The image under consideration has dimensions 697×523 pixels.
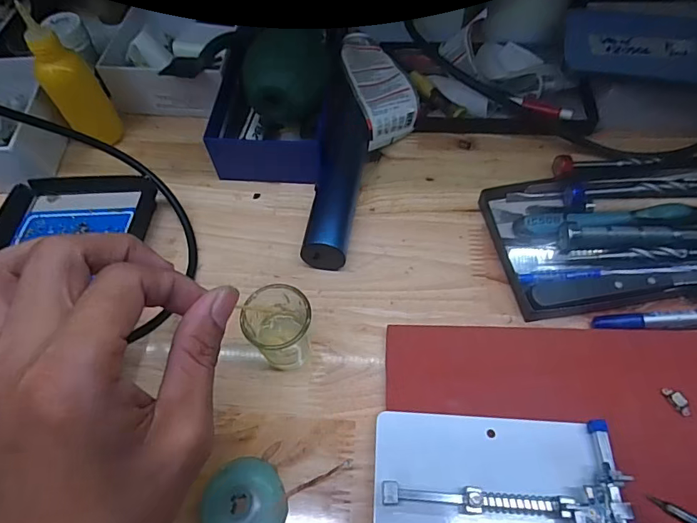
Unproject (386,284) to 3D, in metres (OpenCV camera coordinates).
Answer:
(0.025, 0.016, 0.298)

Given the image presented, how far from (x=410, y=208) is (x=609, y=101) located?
0.561ft

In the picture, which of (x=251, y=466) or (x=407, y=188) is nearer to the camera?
(x=251, y=466)

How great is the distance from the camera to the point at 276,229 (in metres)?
0.324

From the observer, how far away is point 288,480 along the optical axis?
239 mm

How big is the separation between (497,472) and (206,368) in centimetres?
15.4

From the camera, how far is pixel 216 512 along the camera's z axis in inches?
8.88

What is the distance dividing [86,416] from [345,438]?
14.5 cm

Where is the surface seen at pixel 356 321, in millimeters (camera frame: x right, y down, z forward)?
(5, 38, 286)

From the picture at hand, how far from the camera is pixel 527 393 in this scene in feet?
0.831

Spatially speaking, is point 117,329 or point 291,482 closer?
point 117,329

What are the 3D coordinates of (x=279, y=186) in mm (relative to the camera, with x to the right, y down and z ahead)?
(-52, -57, 342)

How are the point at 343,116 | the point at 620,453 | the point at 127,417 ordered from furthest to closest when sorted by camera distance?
the point at 343,116 → the point at 620,453 → the point at 127,417

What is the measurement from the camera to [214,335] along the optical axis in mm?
190

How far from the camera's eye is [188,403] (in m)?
0.170

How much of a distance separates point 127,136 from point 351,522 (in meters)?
0.331

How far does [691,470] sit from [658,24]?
310mm

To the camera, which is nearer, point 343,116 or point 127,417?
point 127,417

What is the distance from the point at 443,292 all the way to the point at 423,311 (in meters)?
0.020

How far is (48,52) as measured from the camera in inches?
12.00

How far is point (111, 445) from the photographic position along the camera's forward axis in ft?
0.479

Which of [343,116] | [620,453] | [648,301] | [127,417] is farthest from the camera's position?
[343,116]

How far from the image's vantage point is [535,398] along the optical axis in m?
0.252
